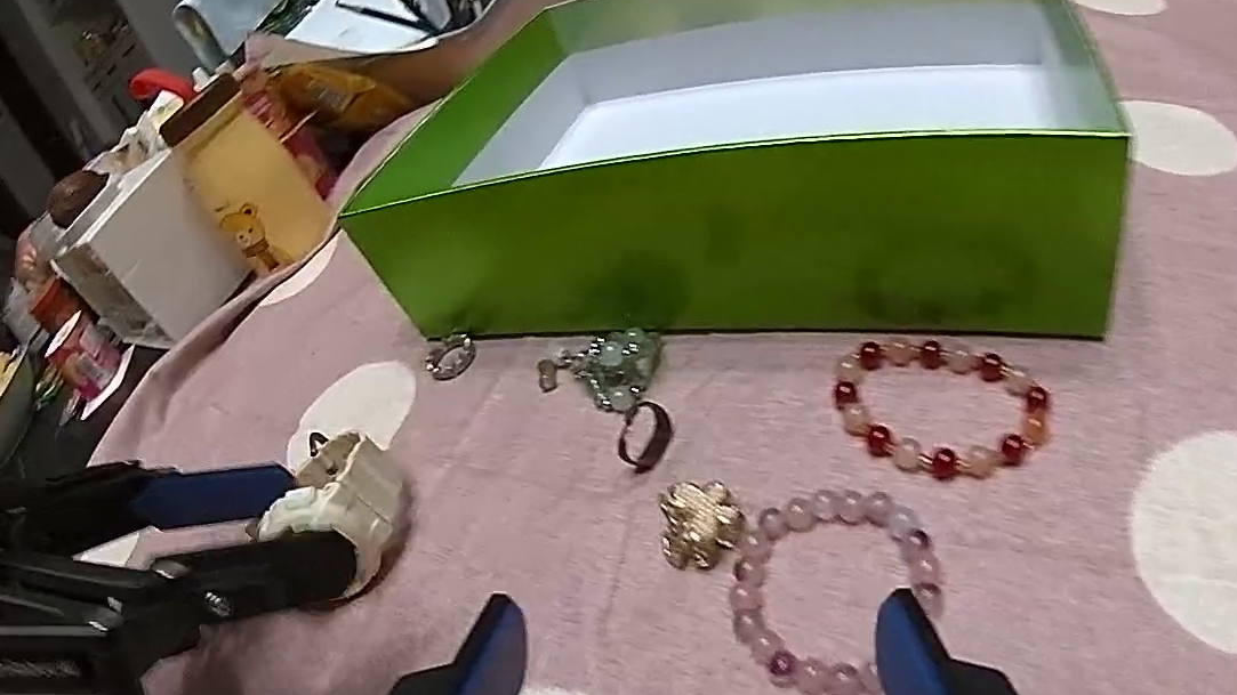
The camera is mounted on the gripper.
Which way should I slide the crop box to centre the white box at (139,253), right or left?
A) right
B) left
B
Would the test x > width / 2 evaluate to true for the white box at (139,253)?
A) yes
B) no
B
